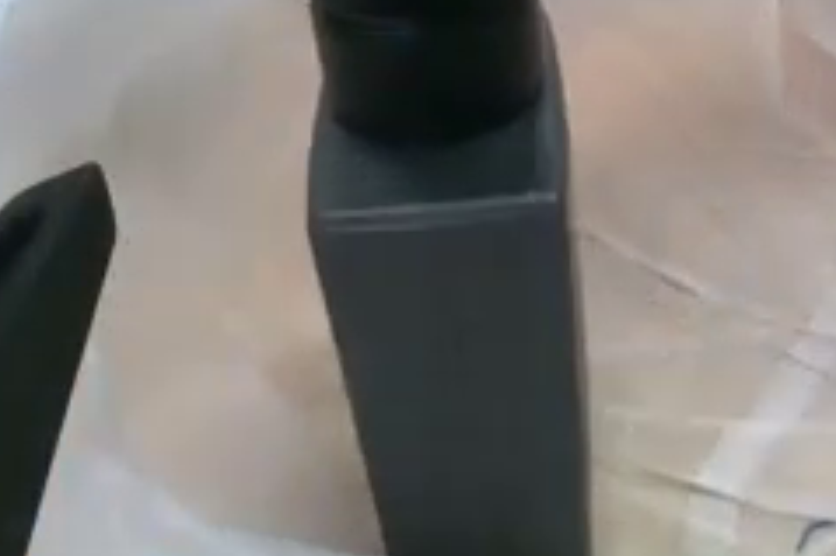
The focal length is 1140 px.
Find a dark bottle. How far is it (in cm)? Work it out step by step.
Position in the image: (445, 145)
Opposite edges: (308, 202), (566, 189)
Span in the image = sqrt((566 - 308)^2 + (202 - 189)^2) = 258 px
Actual span ≈ 3.3 cm
Depth = focal length * actual span / span in the image = 1140 * 3.3 / 258 = 14.6 cm
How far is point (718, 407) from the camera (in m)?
0.25
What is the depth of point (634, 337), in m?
0.27
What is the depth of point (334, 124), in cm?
15.7
